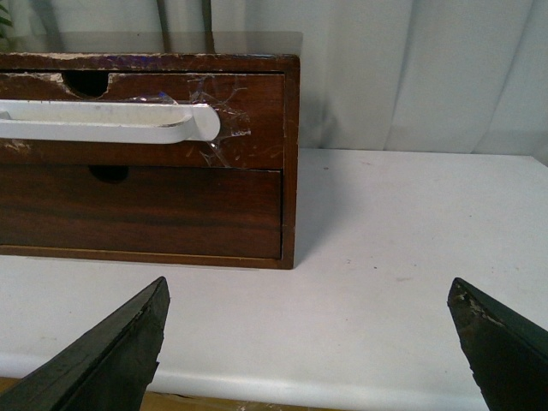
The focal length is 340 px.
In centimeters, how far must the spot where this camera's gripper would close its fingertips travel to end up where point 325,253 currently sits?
29.6

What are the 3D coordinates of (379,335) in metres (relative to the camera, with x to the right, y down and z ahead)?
(0.092, 0.110, 0.296)

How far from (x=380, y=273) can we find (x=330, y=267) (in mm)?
54

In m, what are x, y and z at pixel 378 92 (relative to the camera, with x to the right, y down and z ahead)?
(0.176, -0.196, 0.571)

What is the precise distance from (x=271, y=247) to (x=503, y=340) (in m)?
0.28

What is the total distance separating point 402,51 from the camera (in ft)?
1.73

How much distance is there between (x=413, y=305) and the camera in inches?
12.78

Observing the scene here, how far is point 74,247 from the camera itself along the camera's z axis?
37.4 cm

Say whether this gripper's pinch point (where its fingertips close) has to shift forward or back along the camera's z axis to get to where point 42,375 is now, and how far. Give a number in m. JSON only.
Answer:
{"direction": "back", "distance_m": 0.035}

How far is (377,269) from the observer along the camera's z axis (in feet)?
1.21

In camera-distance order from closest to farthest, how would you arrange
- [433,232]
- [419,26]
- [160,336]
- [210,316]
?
[160,336]
[210,316]
[433,232]
[419,26]

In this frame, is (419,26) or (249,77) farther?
(419,26)

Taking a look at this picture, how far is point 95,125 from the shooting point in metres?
0.25

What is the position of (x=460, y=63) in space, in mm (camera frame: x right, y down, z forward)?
(293, -230, 531)

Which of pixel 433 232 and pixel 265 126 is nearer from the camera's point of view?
pixel 265 126

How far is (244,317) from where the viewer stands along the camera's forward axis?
31.2 cm

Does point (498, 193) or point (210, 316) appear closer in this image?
point (210, 316)

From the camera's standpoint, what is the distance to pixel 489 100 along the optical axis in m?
0.56

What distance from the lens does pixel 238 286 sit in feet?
1.13

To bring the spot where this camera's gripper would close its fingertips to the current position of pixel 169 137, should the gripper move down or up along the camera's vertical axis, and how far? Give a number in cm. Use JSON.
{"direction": "up", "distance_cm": 7.7}

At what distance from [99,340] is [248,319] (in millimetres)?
247

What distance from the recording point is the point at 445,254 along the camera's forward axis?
390mm

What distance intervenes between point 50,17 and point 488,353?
70.7cm

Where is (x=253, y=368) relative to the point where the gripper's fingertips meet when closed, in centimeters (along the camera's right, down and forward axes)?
(-2.4, 10.4, 17.0)

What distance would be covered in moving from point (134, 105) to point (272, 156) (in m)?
0.12

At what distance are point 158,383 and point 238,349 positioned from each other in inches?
2.61

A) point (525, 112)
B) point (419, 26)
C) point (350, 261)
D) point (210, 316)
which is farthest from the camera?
point (525, 112)
